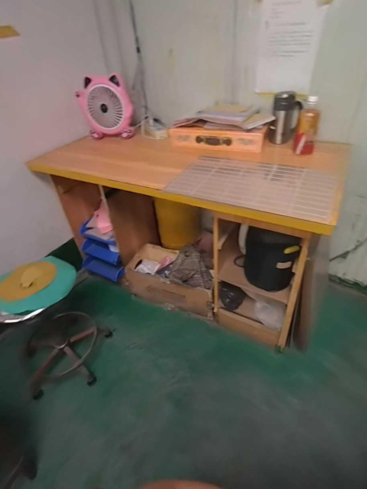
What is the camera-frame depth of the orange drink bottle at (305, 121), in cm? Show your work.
Edge pixels: (314, 96), (301, 155)
Actual span parallel to the image plane ≈ 21.0 cm
Span in pixels = √((314 − 301)² + (155 − 96)²) = 60 px
Focal length ≈ 270 px
Depth = focal length × actual span / span in pixels = 270 × 21.0 / 60 = 94.5 cm
